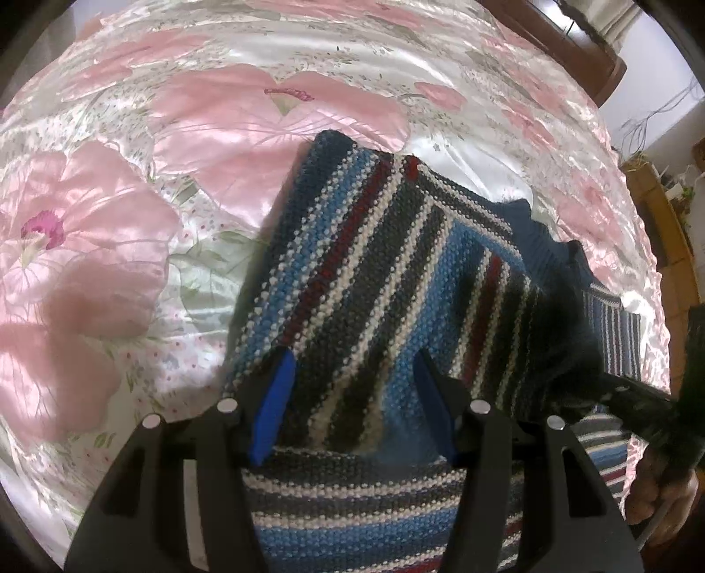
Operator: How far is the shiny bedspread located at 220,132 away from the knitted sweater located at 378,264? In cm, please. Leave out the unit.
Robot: 13.4
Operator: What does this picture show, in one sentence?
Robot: A striped knit sweater in blue, black, white and dark red lies partly folded on a shiny bedspread with large pink flowers, with black gripper fingers in front of it.
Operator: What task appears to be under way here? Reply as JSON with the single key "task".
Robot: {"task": "folding a striped sweater on a bed"}
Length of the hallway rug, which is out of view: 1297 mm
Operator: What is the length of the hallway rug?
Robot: 1297 mm
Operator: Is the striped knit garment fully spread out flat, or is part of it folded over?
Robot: Part of the garment is folded over on itself.
